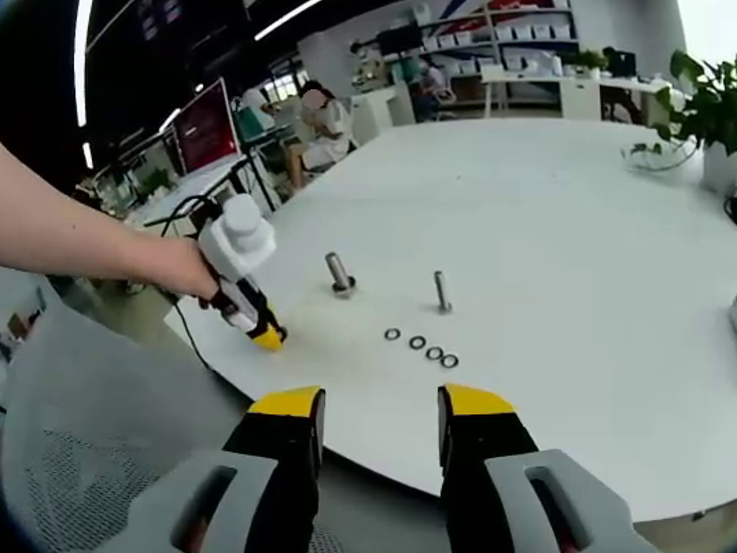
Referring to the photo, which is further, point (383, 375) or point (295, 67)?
point (295, 67)

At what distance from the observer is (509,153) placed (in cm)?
65.2

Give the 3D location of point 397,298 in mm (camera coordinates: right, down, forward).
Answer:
(39, 30, 388)

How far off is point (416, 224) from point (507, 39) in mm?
5151

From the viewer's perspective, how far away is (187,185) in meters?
0.756

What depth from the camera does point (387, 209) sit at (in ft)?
1.941

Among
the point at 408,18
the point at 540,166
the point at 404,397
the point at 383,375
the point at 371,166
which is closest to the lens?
the point at 404,397

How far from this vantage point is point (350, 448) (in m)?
0.247

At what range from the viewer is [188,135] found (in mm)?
753

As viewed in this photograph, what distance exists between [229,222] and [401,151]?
2.502 ft

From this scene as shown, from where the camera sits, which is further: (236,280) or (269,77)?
(269,77)

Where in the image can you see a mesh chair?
(87, 454)

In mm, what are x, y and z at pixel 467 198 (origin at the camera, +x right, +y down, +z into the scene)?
(194, -152, 532)

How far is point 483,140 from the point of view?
0.776 meters

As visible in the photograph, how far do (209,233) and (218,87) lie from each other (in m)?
0.636

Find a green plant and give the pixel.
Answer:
[725, 109]

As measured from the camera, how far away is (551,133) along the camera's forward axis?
0.699 metres

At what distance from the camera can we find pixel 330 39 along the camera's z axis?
4188 mm

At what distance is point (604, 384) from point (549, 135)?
80.7 centimetres
